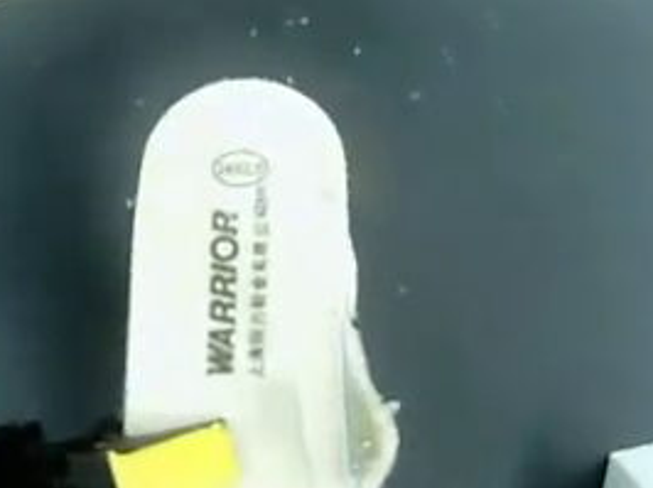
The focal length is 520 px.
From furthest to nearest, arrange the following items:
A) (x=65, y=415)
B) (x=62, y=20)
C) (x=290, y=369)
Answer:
(x=65, y=415)
(x=62, y=20)
(x=290, y=369)

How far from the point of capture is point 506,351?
331mm

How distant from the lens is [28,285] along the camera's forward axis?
0.32 m

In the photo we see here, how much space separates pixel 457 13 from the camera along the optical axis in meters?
0.30

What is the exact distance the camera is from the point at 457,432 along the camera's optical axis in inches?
13.34

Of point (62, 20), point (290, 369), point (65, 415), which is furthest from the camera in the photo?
point (65, 415)

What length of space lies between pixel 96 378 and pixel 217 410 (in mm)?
218

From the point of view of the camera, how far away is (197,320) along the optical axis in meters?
0.15

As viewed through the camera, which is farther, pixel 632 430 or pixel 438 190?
pixel 632 430

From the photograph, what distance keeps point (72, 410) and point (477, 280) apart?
0.974ft

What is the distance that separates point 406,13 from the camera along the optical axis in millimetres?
299

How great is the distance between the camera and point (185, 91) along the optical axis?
0.992 ft

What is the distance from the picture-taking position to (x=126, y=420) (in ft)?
0.48

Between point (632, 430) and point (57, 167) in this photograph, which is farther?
point (632, 430)

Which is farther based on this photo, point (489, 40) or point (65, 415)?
point (65, 415)

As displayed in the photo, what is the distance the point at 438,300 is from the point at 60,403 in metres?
0.28

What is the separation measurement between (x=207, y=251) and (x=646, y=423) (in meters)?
0.38

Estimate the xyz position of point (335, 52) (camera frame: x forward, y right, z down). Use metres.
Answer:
(0.302, 0.007, -0.117)

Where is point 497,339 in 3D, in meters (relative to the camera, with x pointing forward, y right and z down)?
(0.330, 0.115, 0.060)

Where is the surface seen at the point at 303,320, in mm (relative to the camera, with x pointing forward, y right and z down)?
(157, -7, 23)

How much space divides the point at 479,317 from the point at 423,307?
0.129 feet

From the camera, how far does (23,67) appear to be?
0.29m

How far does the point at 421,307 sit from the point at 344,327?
17.7 cm
